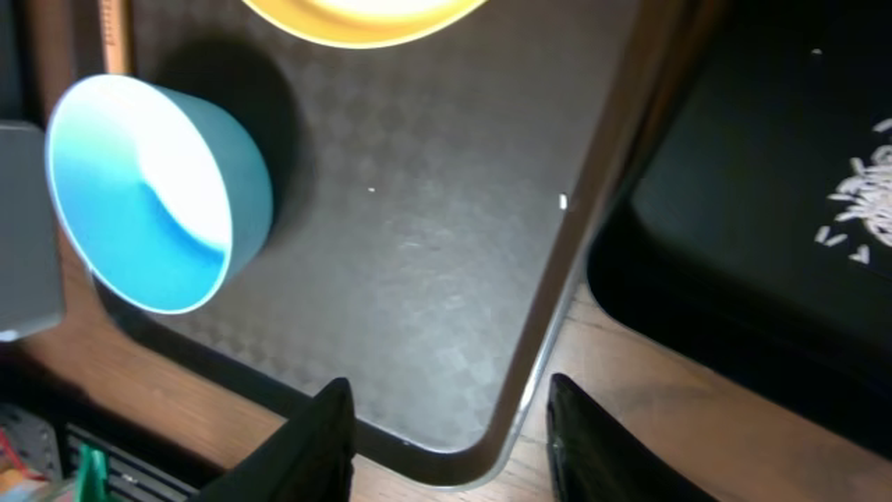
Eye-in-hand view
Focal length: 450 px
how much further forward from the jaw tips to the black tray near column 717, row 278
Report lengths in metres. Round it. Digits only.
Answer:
0.10
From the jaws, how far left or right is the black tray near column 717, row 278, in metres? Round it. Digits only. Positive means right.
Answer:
0.12
